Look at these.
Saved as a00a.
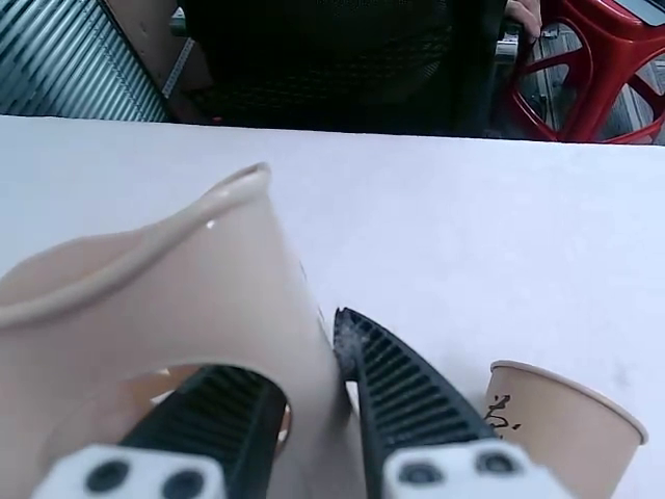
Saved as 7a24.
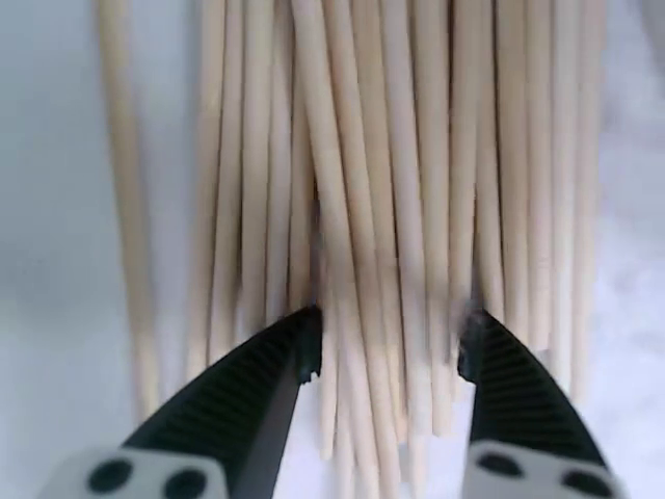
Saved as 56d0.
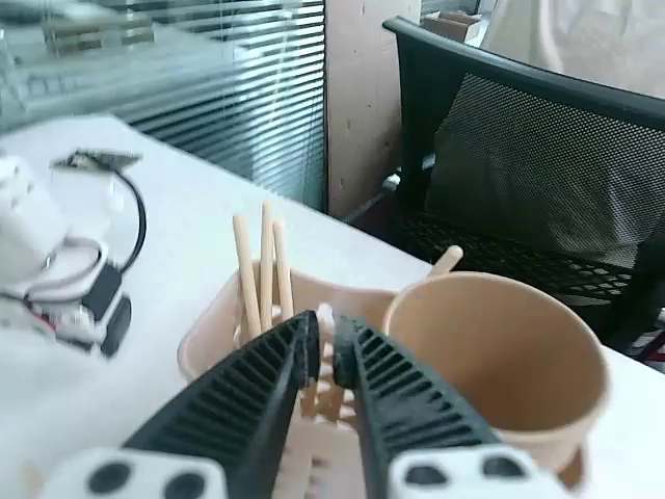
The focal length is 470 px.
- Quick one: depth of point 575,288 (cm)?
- Approx. 71.2 cm.
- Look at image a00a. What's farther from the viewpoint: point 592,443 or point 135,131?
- Point 135,131.
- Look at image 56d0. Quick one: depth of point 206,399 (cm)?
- Approx. 9.5 cm.
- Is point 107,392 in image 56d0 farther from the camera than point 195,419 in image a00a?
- Yes.
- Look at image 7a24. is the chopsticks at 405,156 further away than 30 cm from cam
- No.
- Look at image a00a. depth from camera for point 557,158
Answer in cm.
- Approx. 39.5 cm.
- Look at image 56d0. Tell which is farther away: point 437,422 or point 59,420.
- Point 59,420.
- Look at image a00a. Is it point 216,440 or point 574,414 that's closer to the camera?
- Point 216,440.
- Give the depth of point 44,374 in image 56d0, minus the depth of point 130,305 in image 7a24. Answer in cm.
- 23.8 cm.
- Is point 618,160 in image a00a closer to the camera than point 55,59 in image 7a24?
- No.
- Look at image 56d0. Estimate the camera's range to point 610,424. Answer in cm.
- Approx. 38.5 cm.
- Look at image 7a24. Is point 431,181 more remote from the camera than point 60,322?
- No.
